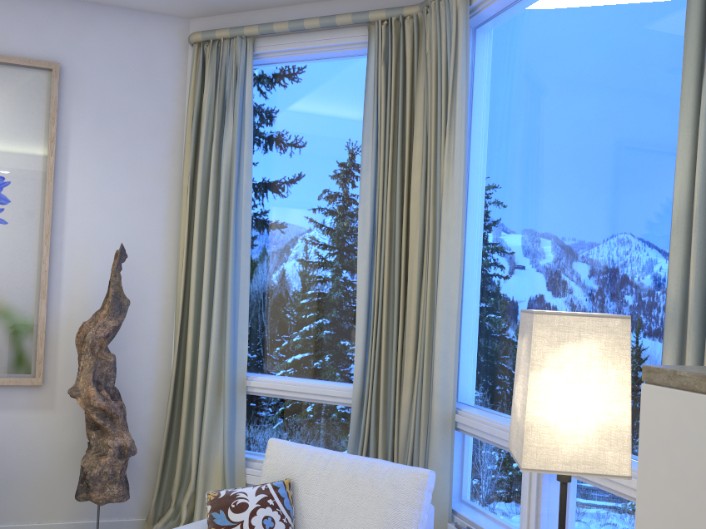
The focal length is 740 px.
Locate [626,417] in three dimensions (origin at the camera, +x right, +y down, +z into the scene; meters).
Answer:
(0.53, 0.30, 1.45)

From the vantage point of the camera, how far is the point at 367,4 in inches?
126

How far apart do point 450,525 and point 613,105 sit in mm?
1529

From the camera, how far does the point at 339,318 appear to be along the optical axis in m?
3.25

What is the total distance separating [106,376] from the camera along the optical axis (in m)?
3.19

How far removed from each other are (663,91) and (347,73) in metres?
1.64

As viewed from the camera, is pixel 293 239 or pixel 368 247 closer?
pixel 368 247

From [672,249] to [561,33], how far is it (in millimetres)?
1002

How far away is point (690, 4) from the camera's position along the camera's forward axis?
1653 millimetres

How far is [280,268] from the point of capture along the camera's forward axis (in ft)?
11.1

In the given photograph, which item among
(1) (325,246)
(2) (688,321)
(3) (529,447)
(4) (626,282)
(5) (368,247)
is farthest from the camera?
(1) (325,246)

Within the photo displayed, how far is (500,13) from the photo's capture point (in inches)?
107

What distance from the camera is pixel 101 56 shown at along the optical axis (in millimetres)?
3411

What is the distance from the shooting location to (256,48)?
338cm

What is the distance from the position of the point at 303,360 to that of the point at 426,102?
124 cm

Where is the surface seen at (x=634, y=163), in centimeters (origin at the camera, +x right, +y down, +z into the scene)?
(76, -27, 202)

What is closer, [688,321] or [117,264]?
[688,321]

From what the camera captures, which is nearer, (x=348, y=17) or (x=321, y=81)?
(x=348, y=17)

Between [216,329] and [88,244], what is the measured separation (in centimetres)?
72

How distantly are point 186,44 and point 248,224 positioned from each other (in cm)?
96

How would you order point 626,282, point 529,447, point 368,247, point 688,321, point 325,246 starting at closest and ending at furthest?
point 529,447
point 688,321
point 626,282
point 368,247
point 325,246

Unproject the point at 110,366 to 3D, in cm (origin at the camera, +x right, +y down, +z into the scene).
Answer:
(-106, 45, 319)

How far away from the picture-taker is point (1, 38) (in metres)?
3.26
